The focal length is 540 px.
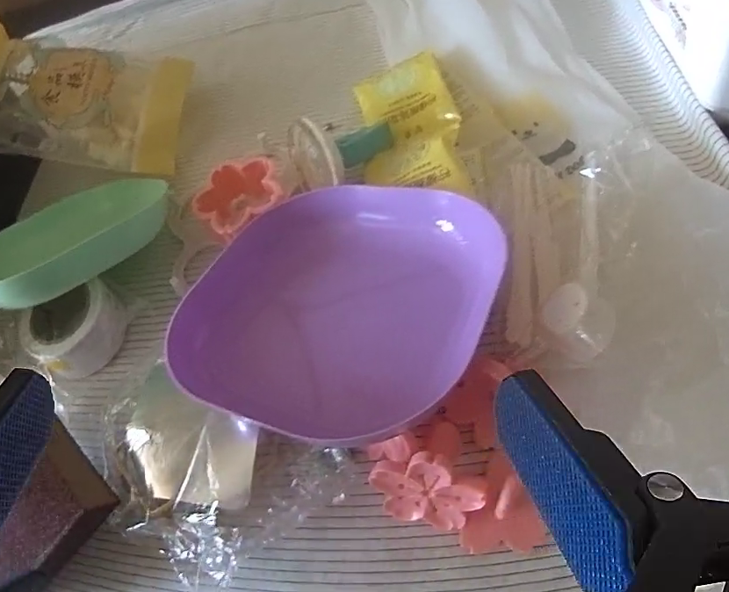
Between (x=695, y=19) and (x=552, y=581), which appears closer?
(x=552, y=581)

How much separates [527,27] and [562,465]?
301 millimetres

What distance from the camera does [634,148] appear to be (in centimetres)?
25.1

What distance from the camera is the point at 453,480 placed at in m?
0.194

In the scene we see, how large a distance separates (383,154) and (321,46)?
0.138 m

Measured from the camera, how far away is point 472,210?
22.1 cm

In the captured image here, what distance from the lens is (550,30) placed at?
1.002 ft

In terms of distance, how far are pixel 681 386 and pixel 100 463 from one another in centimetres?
26.1

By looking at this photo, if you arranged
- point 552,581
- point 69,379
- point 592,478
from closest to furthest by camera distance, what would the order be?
point 592,478 → point 552,581 → point 69,379

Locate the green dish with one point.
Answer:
(67, 249)

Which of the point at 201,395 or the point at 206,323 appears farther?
the point at 206,323

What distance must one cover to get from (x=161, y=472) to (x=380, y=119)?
0.744 ft

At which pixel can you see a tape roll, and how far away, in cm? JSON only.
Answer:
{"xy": [71, 328], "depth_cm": 25.6}

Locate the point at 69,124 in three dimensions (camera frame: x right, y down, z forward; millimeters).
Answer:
(-193, -110, 305)

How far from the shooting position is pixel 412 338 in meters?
0.219

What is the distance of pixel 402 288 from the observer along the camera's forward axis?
0.771 ft

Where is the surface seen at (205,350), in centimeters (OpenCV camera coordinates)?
(-6.5, 2.4, 21.8)

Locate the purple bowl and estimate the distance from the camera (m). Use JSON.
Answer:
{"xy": [339, 306], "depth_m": 0.240}

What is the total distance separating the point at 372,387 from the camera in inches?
8.23

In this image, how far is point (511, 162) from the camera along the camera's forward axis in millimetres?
272
